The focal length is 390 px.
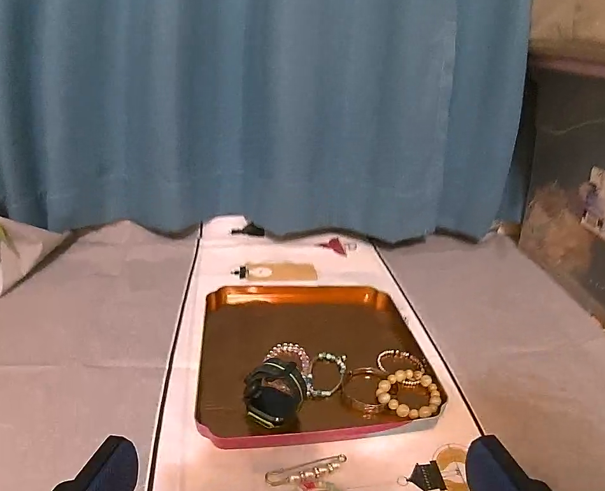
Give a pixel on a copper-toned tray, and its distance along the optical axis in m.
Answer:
(239, 307), 0.525 m

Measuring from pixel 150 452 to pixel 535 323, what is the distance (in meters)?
0.556

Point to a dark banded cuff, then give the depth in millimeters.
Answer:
(276, 395), 357 millimeters

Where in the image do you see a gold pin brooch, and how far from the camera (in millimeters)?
(304, 469), 297 millimeters

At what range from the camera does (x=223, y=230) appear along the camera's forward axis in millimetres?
764

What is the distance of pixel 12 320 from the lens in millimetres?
462

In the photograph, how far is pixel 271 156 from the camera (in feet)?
2.137

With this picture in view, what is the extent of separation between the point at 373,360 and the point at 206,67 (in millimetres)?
543

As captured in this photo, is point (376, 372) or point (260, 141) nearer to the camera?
point (376, 372)

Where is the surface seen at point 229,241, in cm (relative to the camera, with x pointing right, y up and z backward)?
(-13.4, 0.9, -72.0)

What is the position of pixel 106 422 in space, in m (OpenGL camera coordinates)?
(-0.196, -0.166, -0.324)

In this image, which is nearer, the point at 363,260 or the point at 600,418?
the point at 600,418

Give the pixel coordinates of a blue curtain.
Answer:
[209, 58]

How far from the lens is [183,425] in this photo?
33.3 cm

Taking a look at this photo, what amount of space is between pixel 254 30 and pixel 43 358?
589 mm

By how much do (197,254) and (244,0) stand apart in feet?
1.508

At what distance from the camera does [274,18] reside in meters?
0.556

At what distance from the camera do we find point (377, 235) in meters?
0.703

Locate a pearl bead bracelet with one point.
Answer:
(409, 393)

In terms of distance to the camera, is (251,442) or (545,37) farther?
(545,37)

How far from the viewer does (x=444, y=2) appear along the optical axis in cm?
54.3

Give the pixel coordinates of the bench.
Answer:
[5,376]

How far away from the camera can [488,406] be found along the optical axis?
1.221 feet
